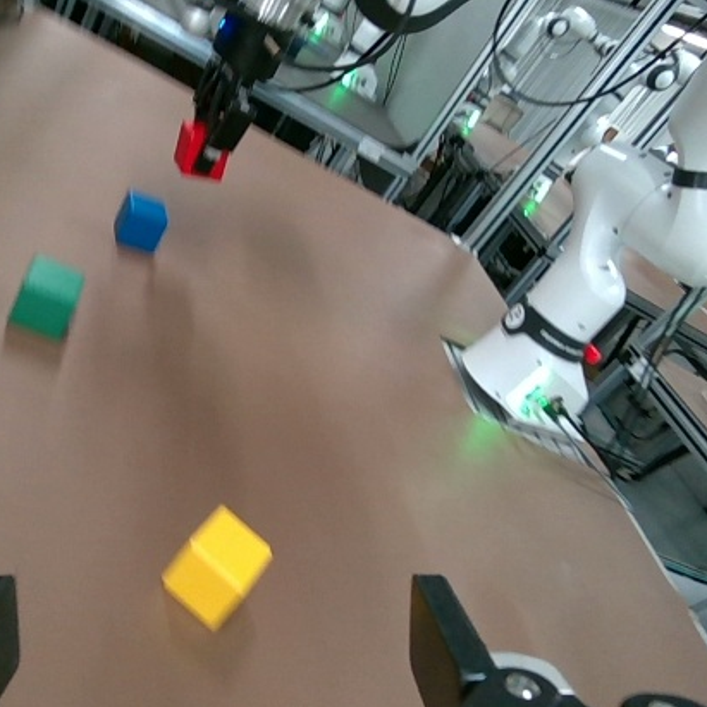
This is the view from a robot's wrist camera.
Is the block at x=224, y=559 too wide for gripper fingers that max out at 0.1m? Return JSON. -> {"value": false}
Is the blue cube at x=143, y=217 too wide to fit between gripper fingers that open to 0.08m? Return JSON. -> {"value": false}
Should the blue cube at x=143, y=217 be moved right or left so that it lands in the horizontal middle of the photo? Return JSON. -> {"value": "right"}
